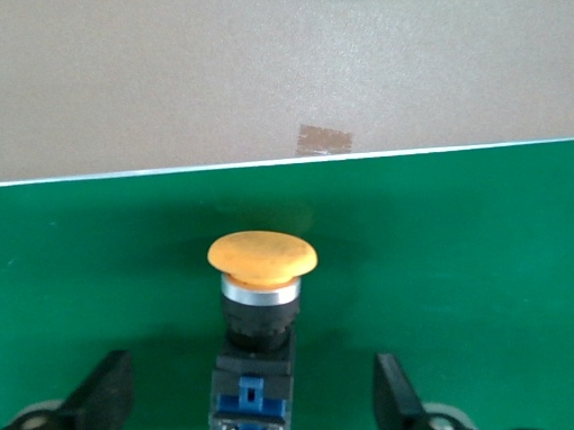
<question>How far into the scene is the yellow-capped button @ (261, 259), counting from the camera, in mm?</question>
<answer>156 mm</answer>
